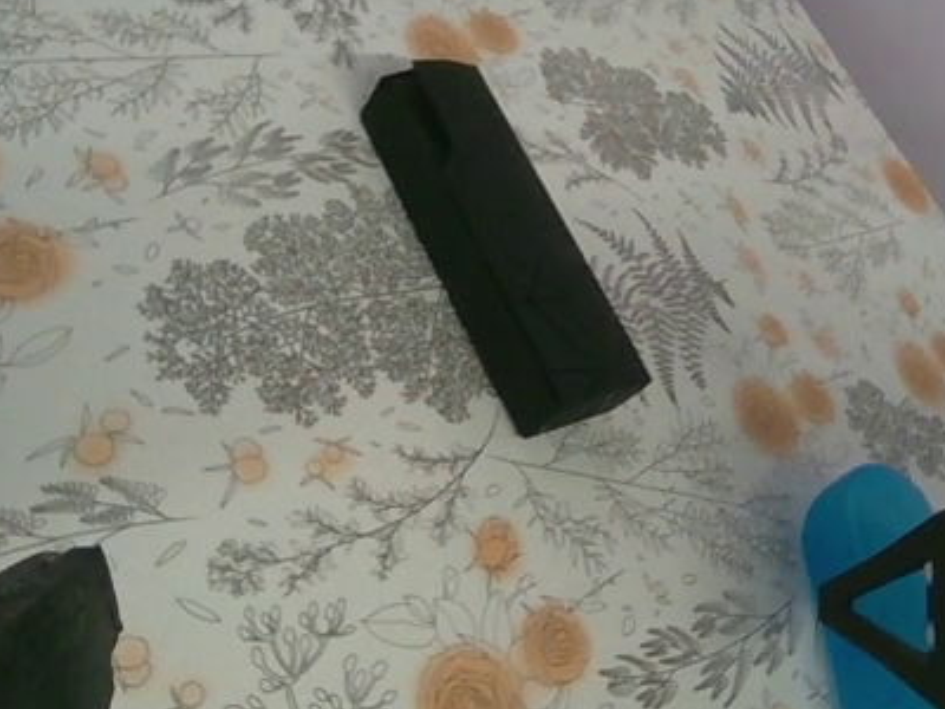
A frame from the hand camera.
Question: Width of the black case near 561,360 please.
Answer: about 55 millimeters

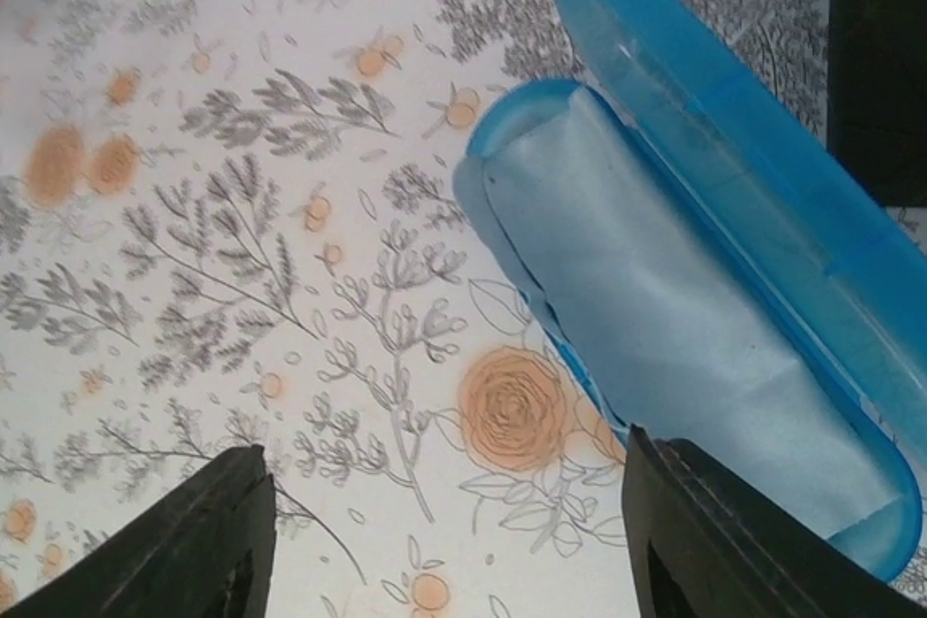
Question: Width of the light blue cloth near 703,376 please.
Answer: about 50 millimeters

